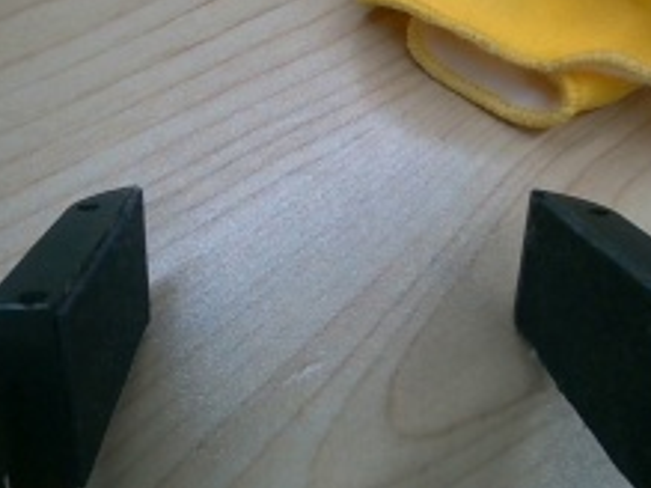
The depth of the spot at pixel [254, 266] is 11.1 centimetres.
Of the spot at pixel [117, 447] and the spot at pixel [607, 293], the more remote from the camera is the spot at pixel [117, 447].
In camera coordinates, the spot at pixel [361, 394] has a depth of 10.4 centimetres.
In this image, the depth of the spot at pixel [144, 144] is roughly 12.0 centimetres.
